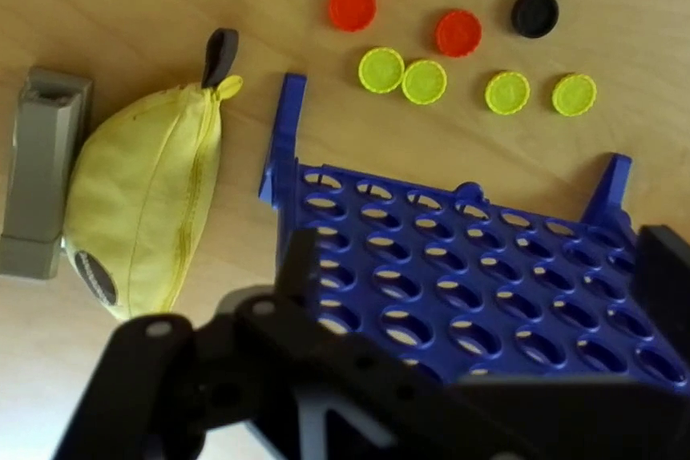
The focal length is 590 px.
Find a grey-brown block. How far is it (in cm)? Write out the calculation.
Position in the image: (37, 179)
Edge pixels: (27, 277), (58, 72)
Apparent span = √((58 − 27)² + (277 − 72)²) = 207 px
Physical span ≈ 14.0 cm
Distance = focal length × physical span ÷ apparent span = 590 × 14.0 ÷ 207 = 39.9 cm
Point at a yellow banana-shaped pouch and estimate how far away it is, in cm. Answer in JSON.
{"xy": [141, 204], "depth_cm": 39.6}
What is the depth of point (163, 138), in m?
0.383
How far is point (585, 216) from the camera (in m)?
0.483
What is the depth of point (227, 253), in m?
0.476
